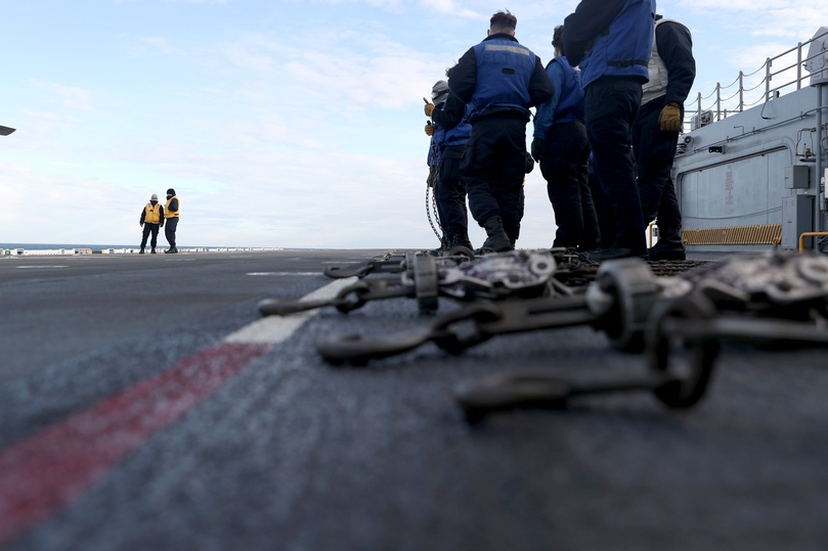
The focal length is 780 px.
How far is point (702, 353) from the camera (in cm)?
168.1
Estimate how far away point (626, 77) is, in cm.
482.9
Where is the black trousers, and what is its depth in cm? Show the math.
Position in the image: (614, 161)
Edges: (608, 77), (622, 246)
Apparent size = sqrt((622 - 608)**2 + (246 - 77)**2) = 170 px
Actual size ~ 106.2 cm
Distance from the camera = focal length * actual size / apparent size = 780 * 106.2 / 170 = 487.3 cm
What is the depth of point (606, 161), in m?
4.907
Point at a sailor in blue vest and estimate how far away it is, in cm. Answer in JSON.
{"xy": [613, 86], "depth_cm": 482.2}
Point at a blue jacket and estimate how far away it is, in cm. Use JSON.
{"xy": [612, 24], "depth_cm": 479.3}
